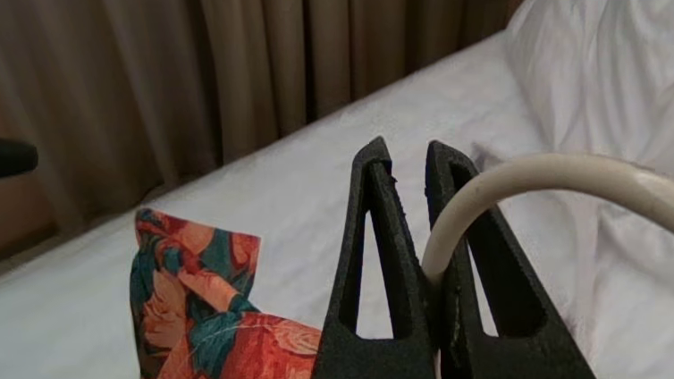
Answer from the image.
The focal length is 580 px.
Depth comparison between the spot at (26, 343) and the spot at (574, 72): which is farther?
the spot at (574, 72)
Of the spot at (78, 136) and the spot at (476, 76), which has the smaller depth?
the spot at (476, 76)
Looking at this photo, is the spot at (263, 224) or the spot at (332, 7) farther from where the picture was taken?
the spot at (332, 7)
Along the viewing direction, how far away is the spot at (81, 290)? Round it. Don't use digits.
eighty-five centimetres
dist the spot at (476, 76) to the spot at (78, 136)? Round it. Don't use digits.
one hundred fifteen centimetres
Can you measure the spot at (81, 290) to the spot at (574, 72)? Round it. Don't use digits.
eighty-eight centimetres
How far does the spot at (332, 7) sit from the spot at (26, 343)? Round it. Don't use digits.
one hundred twenty-three centimetres
